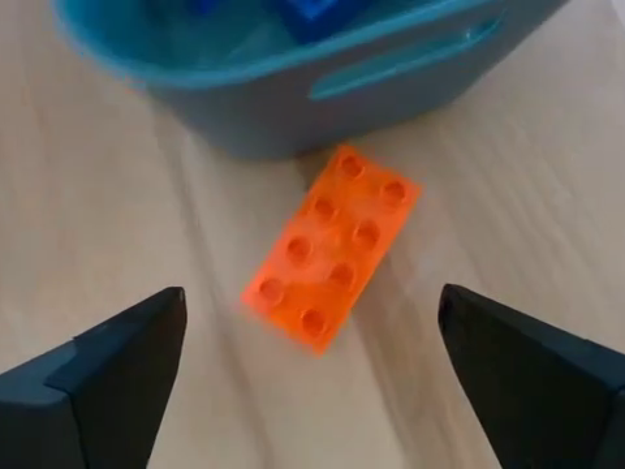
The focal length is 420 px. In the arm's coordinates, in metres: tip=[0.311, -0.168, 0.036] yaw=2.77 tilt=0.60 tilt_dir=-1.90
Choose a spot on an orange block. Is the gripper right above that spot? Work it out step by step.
Orange block: pixel (306, 285)
Where the gripper would land: (308, 318)
Offset right in the image ≈ -0.001 m
Offset up in the image ≈ 0.010 m
Image right, in the arm's axes = (cos(yaw), sin(yaw)) = (cos(2.77), sin(2.77)) = (-0.932, 0.363)
Image up, in the arm's axes = (-sin(yaw), cos(yaw)) = (-0.363, -0.932)
Move = offset right × image right + offset up × image up = -0.001 × (-0.932, 0.363) + 0.010 × (-0.363, -0.932) = (-0.003, -0.010) m
New position = tip + move = (0.311, -0.168) + (-0.003, -0.010) = (0.308, -0.178) m
Length of the move = √((-0.003)² + (-0.010)²) = 0.010 m
Lined up (within 0.02 m)? 0.010 < 0.02, so yes
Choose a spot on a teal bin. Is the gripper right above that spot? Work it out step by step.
Teal bin: pixel (277, 97)
Where the gripper would land: (308, 318)
Offset right in the image ≈ -0.008 m
Offset up in the image ≈ 0.047 m
Image right, in the arm's axes = (cos(yaw), sin(yaw)) = (cos(2.77), sin(2.77)) = (-0.932, 0.363)
Image up, in the arm's axes = (-sin(yaw), cos(yaw)) = (-0.363, -0.932)
Move = offset right × image right + offset up × image up = -0.008 × (-0.932, 0.363) + 0.047 × (-0.363, -0.932) = (-0.010, -0.047) m
New position = tip + move = (0.311, -0.168) + (-0.010, -0.047) = (0.301, -0.215) m
Length of the move = √((-0.010)² + (-0.047)²) = 0.048 m
Lined up (within 0.02 m)? 0.048 ≥ 0.02, so no
